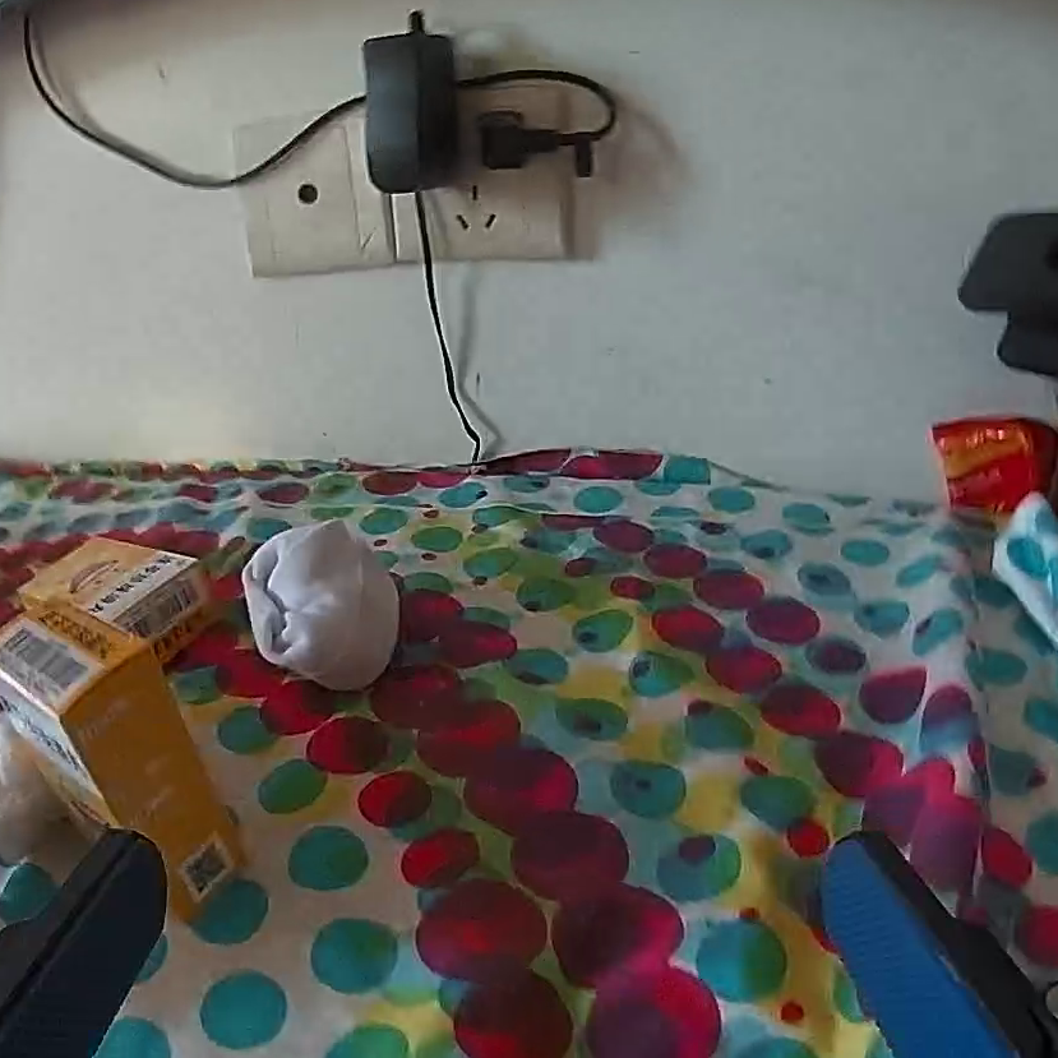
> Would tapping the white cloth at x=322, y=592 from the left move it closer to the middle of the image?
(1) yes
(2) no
(1) yes
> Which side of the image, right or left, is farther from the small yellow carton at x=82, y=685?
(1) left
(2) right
(2) right
